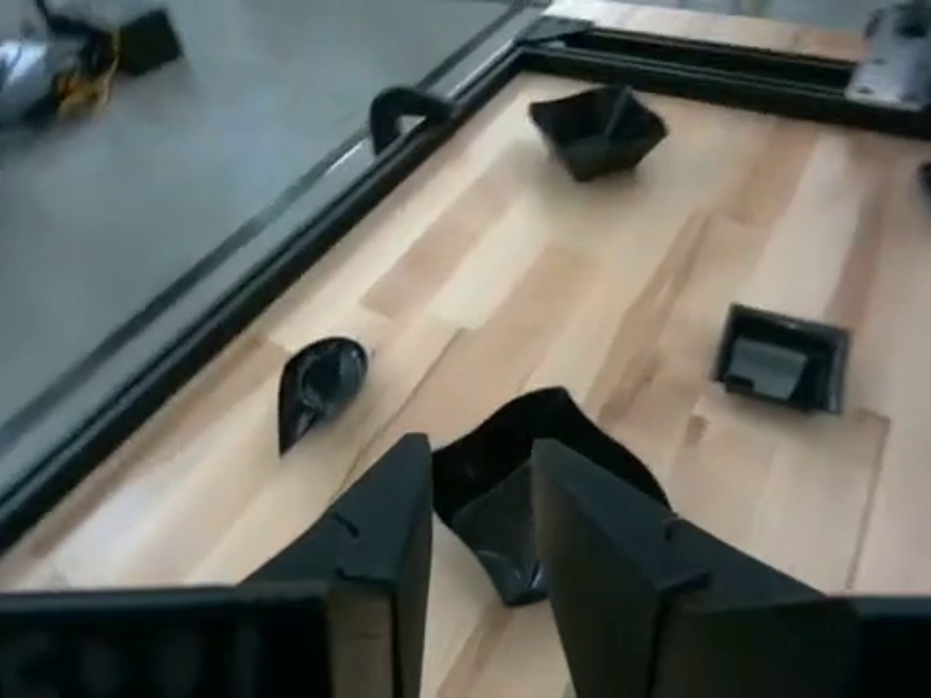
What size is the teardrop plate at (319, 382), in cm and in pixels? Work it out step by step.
Physical size ≈ 6.4 cm
Edge pixels: (277, 412), (363, 351)
Apparent size = √((363 − 277)² + (412 − 351)²) = 105 px
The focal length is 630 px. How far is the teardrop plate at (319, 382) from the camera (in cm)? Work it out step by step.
Distance = focal length × physical size ÷ apparent size = 630 × 6.4 ÷ 105 = 38.4 cm
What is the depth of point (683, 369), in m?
0.353
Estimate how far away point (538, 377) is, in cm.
36.2
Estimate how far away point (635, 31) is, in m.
0.605
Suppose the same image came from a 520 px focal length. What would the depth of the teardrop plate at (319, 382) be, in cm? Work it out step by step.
Distance = focal length × physical size ÷ apparent size = 520 × 6.4 ÷ 105 = 31.7 cm
